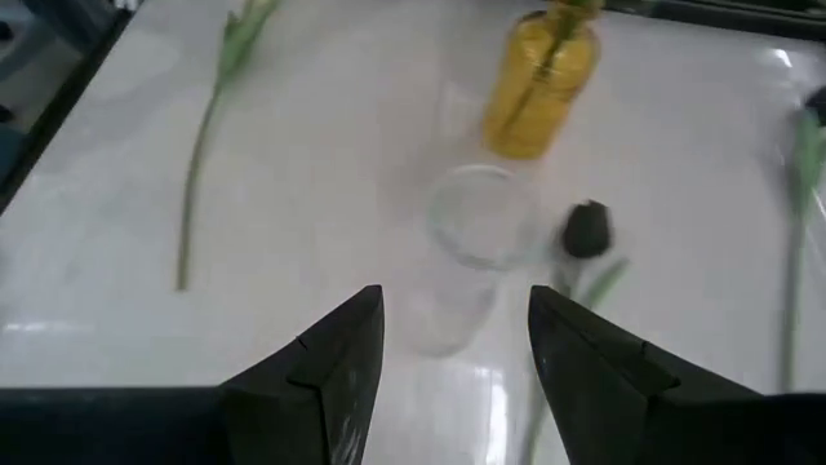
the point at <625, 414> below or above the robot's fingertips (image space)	Below.
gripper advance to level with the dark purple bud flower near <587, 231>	18.0 cm.
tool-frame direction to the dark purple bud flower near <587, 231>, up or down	Down.
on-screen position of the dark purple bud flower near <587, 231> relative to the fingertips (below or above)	Above.
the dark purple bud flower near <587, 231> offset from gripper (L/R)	Right: 10.9 cm.
